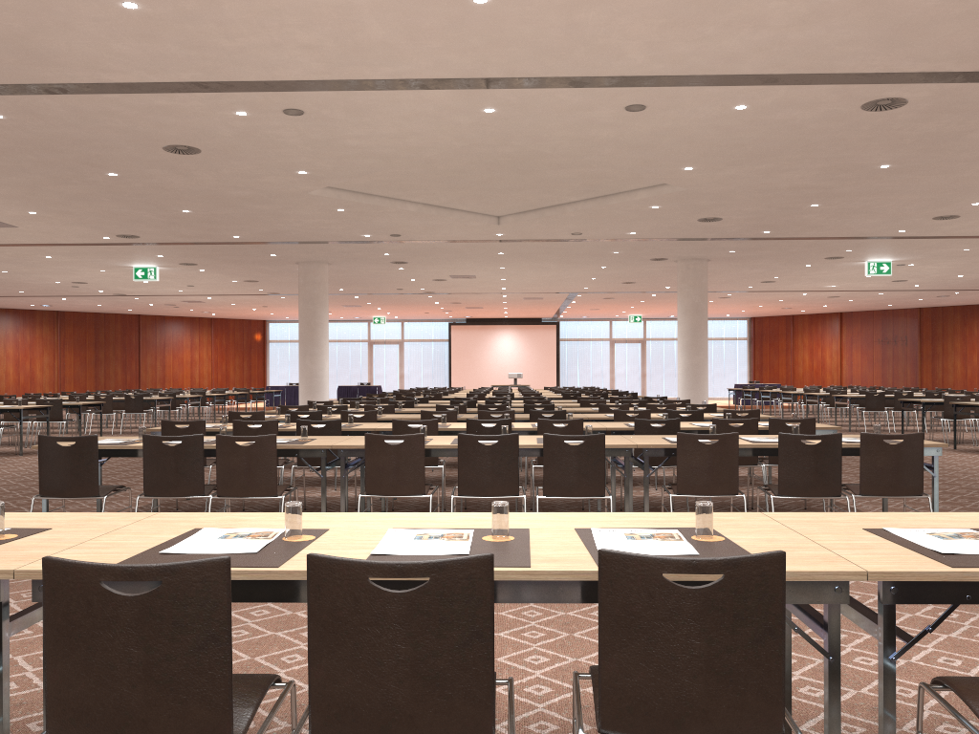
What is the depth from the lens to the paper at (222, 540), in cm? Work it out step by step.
Edges: (160, 552), (284, 529)
Real size across the line of sight ≈ 39.4 cm
Apparent size = √((284 - 160)² + (552 - 529)²) = 126 px
Focal length ≈ 850 px
Depth = focal length · real size / apparent size = 850 · 39.4 / 126 = 265.8 cm
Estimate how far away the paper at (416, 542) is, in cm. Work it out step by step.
Edges: (379, 542), (471, 543)
Real size across the line of sight ≈ 28.6 cm
Apparent size = √((471 - 379)² + (543 - 542)²) = 92 px
Depth = focal length · real size / apparent size = 850 · 28.6 / 92 = 264.2 cm
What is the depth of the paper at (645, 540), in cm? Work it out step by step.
Edges: (594, 542), (691, 544)
Real size across the line of sight ≈ 29.8 cm
Apparent size = √((691 - 594)² + (544 - 542)²) = 97 px
Depth = focal length · real size / apparent size = 850 · 29.8 / 97 = 261.1 cm
